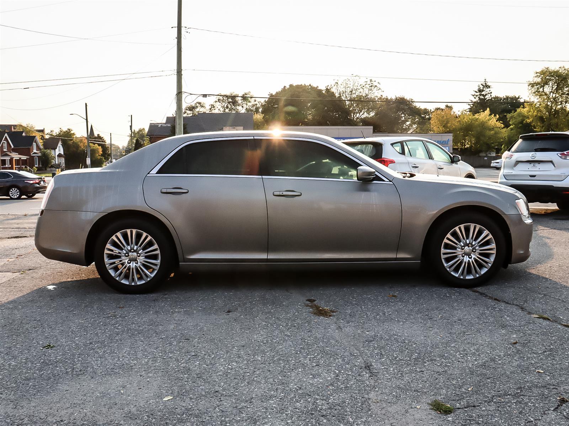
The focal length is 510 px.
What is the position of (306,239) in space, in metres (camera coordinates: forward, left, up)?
(5.11, -0.22, -0.27)

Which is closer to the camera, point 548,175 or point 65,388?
point 65,388

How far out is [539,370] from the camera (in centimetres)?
324

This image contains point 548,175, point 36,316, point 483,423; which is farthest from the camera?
point 548,175

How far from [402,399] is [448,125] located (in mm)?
78641

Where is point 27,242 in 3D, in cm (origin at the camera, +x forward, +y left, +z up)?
(869, 440, -51)

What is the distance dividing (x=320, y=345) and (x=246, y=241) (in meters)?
1.69

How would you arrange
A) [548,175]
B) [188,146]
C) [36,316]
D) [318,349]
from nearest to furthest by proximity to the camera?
[318,349] → [36,316] → [188,146] → [548,175]

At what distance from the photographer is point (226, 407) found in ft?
9.19

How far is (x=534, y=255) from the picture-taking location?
696 cm

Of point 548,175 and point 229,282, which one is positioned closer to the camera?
point 229,282

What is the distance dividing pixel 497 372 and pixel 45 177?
169 ft

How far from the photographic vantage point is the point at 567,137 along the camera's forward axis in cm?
1034

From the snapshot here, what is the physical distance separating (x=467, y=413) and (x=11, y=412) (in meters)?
2.47

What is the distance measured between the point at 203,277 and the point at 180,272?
0.30 meters

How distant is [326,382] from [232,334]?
108cm

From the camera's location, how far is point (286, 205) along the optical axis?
5.09 m

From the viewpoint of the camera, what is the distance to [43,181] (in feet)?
78.1

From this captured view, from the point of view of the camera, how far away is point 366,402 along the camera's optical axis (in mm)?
2854

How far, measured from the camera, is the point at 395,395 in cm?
293

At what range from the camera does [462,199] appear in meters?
5.24

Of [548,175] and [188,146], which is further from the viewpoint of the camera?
[548,175]

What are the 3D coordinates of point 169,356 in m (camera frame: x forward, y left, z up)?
(3.53, 0.80, -1.00)
